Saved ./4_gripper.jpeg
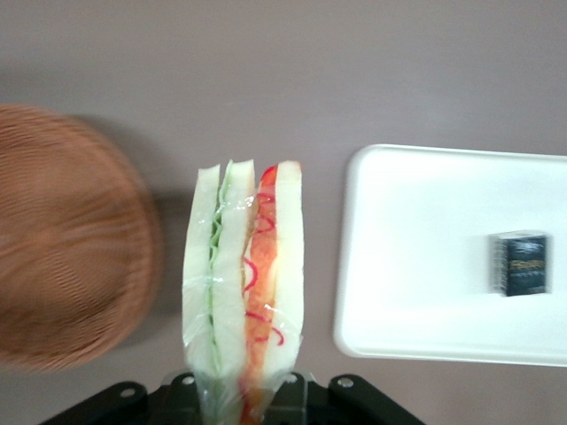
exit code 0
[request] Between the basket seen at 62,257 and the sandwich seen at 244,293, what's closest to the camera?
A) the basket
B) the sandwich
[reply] B)
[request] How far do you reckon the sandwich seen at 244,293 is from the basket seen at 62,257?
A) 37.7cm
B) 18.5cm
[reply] A)
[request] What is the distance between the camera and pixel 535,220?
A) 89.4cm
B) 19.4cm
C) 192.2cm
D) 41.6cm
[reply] D)
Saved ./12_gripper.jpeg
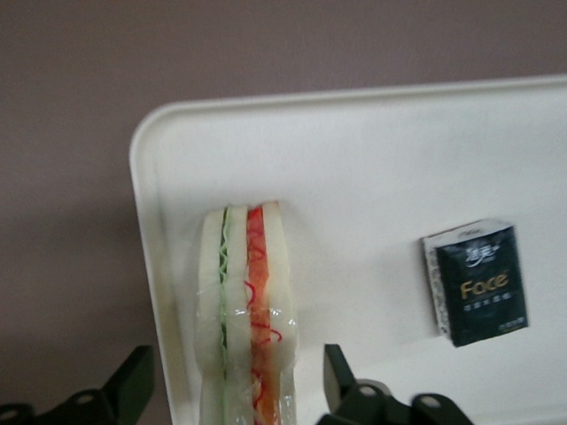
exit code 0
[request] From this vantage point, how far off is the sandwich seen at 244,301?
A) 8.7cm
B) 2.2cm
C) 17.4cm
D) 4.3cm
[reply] C)
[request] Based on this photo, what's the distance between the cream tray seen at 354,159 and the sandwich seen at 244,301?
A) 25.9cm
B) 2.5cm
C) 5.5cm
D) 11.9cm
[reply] D)
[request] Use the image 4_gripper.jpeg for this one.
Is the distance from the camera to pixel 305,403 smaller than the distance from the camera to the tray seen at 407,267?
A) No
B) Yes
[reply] B)
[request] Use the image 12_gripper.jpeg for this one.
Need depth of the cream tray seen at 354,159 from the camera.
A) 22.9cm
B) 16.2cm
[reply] A)
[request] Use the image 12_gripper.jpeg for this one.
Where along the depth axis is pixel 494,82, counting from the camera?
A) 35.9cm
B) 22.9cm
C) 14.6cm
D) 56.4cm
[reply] B)
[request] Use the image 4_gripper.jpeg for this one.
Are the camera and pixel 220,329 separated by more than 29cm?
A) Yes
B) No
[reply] B)
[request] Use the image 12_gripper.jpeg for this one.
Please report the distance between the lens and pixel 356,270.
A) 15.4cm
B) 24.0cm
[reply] B)
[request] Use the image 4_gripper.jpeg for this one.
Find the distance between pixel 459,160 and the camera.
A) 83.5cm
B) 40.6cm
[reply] B)
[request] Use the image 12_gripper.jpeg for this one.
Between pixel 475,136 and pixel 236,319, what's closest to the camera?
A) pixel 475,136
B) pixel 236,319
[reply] B)
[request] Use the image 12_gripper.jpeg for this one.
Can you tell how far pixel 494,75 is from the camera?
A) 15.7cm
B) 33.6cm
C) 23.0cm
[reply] C)
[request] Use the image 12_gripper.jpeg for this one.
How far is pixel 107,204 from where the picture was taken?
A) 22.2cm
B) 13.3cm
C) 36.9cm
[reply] A)
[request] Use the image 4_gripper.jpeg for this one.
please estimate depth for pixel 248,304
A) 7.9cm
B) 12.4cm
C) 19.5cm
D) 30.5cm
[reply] B)
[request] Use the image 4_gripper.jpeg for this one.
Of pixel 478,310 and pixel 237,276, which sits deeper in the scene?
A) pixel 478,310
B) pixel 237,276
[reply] A)
